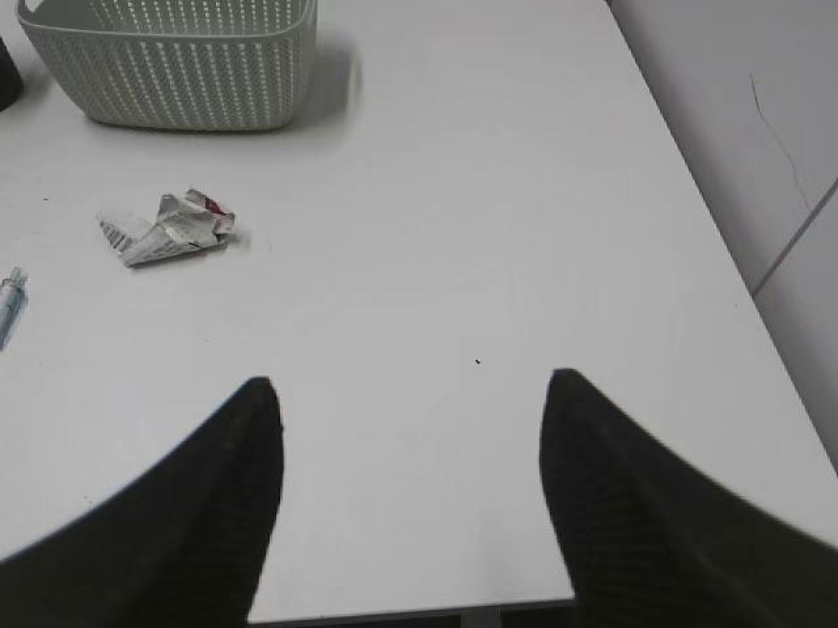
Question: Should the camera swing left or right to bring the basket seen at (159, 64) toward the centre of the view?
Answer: left

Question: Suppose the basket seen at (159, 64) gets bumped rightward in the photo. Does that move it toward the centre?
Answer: yes

